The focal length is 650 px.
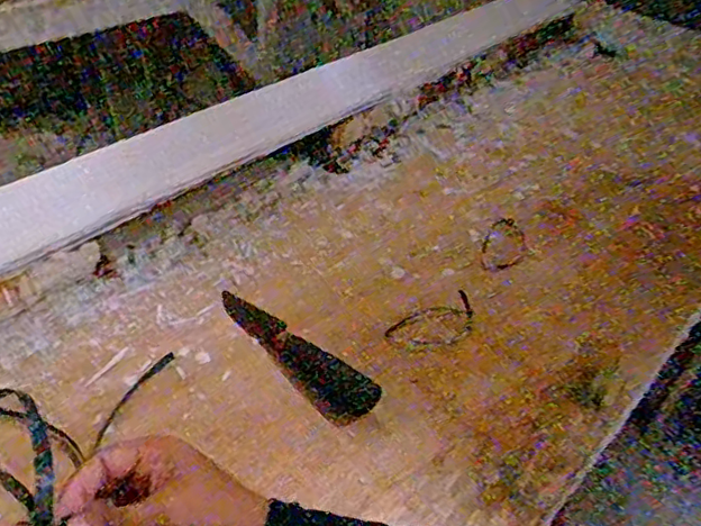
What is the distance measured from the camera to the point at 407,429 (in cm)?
53.8

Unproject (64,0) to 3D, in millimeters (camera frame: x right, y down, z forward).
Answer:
(-646, -593, 1440)

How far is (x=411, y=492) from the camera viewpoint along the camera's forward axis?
19.52 inches

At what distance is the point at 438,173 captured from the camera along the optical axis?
862 mm

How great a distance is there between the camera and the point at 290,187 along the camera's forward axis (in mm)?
810

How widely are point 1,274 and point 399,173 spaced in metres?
0.50

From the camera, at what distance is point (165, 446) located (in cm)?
49.4

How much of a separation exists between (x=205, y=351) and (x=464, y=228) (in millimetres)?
349

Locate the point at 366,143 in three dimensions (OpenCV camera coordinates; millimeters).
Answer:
(22, -164, 895)

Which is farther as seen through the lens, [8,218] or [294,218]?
[294,218]

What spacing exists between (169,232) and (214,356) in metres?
0.19

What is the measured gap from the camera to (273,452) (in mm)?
507

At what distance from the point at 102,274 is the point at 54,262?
60mm

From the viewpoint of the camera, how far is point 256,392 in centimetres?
54.6

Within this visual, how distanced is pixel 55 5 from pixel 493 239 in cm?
122.2

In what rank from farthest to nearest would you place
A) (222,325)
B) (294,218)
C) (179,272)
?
1. (294,218)
2. (179,272)
3. (222,325)

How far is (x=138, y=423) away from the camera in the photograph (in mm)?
512

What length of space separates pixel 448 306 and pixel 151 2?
3.934 ft

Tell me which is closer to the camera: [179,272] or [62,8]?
[179,272]

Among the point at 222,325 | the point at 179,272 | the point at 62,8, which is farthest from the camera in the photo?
the point at 62,8

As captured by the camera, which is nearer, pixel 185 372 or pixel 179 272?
pixel 185 372

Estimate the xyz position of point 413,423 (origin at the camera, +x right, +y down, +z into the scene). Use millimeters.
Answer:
(52, 133, 544)

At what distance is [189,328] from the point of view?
23.82 inches
